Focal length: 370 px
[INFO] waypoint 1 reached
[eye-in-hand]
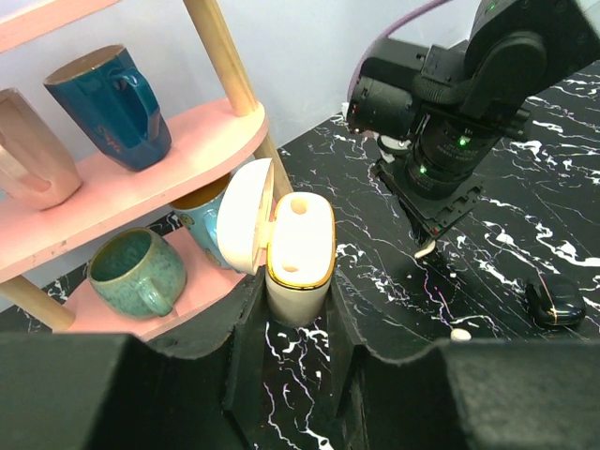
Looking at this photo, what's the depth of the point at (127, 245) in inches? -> 19.5 inches
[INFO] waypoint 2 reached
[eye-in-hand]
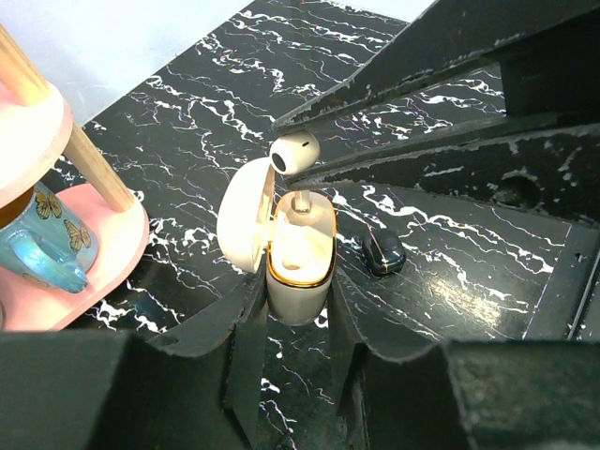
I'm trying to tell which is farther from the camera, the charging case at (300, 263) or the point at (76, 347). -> the charging case at (300, 263)
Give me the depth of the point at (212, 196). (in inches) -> 19.9 inches
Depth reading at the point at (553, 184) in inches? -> 2.7 inches
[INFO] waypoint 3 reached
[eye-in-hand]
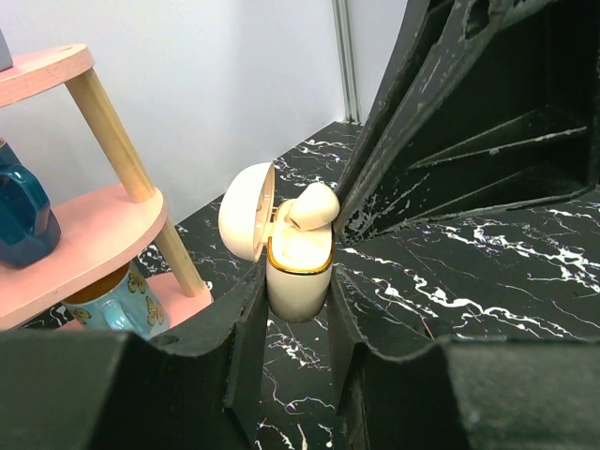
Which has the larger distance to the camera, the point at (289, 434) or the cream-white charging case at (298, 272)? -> the point at (289, 434)
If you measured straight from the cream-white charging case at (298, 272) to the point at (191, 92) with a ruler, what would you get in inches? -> 25.6 inches
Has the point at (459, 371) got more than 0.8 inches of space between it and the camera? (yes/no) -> yes
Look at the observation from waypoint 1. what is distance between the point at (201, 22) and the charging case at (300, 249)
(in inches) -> 12.9 inches
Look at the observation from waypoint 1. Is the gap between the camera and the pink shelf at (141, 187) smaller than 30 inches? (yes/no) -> yes
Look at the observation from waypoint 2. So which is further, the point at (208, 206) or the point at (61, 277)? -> the point at (208, 206)
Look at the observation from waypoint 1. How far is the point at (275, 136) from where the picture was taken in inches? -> 28.5 inches
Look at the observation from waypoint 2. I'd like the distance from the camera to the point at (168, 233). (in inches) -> 18.8 inches
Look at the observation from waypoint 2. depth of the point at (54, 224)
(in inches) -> 14.2 inches
